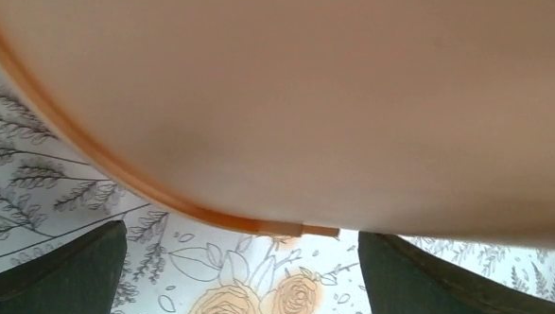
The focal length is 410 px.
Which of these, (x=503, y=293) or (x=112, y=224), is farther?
(x=112, y=224)

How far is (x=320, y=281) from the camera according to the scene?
0.694 feet

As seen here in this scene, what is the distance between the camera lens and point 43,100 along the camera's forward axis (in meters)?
0.130

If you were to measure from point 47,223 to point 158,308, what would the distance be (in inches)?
2.21

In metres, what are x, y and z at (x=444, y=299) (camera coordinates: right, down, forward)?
(0.035, 0.030, 0.085)

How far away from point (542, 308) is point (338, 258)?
0.146m

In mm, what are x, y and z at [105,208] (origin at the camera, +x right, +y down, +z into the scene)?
(-65, 19, 148)

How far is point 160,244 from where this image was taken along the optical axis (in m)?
0.161

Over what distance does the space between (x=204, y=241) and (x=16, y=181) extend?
0.076 meters

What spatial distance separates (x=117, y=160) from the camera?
143mm

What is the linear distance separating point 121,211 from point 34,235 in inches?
1.22

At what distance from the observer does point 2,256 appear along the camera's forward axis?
0.129 meters

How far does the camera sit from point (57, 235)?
0.139 m

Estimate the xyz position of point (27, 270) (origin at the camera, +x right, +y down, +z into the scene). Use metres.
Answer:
(-0.059, 0.027, 0.090)

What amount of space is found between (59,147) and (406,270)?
0.120 meters

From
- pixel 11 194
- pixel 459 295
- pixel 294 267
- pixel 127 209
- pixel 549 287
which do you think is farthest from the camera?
pixel 549 287

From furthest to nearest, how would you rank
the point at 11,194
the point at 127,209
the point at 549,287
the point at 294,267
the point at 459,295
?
the point at 549,287 → the point at 294,267 → the point at 127,209 → the point at 11,194 → the point at 459,295

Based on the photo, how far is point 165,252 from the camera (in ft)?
0.533

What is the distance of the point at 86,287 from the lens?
0.352 ft

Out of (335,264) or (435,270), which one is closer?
(435,270)

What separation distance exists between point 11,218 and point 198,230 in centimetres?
7.0

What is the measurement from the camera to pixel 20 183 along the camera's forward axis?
5.19 inches
